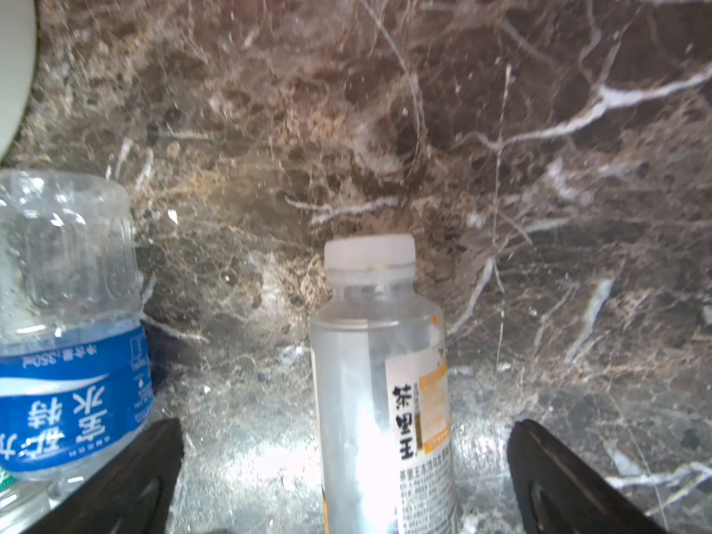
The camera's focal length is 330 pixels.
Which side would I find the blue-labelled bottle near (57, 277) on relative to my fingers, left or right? Left
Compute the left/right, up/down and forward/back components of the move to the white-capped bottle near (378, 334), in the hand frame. Right 0.013 m, up 0.003 m, forward 0.037 m
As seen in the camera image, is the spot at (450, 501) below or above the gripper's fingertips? Below
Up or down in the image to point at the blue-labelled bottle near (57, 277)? Up
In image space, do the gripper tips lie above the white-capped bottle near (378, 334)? No
